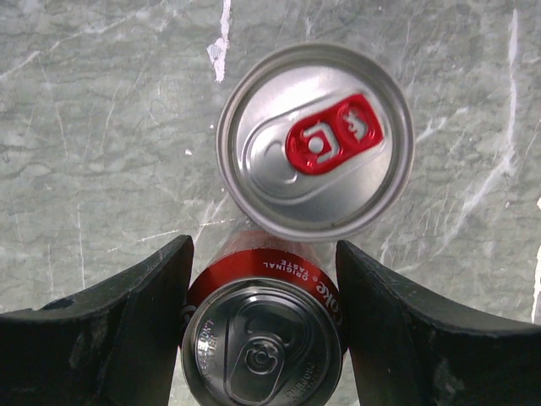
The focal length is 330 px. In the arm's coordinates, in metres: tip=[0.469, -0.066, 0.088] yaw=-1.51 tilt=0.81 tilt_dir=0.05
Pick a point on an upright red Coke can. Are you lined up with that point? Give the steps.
Upright red Coke can: at (262, 337)
Where the gripper would land, going straight down: (272, 247)
Error right in the picture ≈ -0.003 m
Error up in the picture ≈ -0.021 m
Picture right, in the arm's axes = (cos(yaw), sin(yaw)) = (cos(-1.51), sin(-1.51)) = (0.061, -0.998)
Picture up, in the arm's axes = (-sin(yaw), cos(yaw)) = (0.998, 0.061)
Move = error right * picture right + error up * picture up = -0.003 * (0.061, -0.998) + (-0.021) * (0.998, 0.061) = (-0.021, 0.002) m
Target = tip + move = (0.469, -0.066) + (-0.021, 0.002) = (0.448, -0.064) m
Distance to move = sqrt((-0.021)^2 + 0.002^2) = 0.021 m
Lined up (within 0.02 m)? 0.021 >= 0.02, so no
